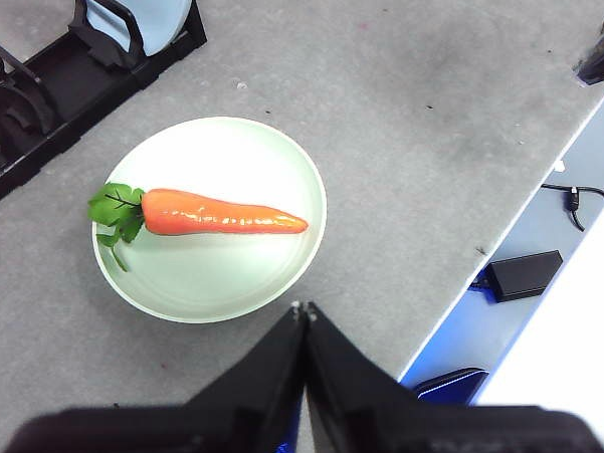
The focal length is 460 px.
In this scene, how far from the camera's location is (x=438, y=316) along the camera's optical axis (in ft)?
1.223

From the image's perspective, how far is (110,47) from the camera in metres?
0.489

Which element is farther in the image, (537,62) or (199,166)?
(537,62)

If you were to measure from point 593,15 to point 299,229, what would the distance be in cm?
43.0

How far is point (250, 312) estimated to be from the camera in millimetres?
382

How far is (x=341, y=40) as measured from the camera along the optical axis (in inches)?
20.27

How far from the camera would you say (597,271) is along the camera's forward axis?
0.382 metres

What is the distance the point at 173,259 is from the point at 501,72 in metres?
0.387

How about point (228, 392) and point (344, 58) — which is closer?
point (228, 392)

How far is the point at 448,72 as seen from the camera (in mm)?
488

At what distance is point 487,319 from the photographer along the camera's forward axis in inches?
45.32

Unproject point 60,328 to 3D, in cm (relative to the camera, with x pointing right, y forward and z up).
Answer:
(-20.1, 38.3, -8.5)

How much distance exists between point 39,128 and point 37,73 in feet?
0.314

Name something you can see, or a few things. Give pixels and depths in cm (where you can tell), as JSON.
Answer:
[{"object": "plate", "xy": [212, 275], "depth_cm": 39.8}, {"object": "rack", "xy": [45, 84]}]

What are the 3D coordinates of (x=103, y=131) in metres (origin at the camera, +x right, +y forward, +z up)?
(-0.204, 0.472, 0.098)

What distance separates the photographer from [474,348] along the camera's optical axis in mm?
1124

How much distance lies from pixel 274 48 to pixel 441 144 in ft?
0.709

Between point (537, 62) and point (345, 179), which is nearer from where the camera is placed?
point (345, 179)
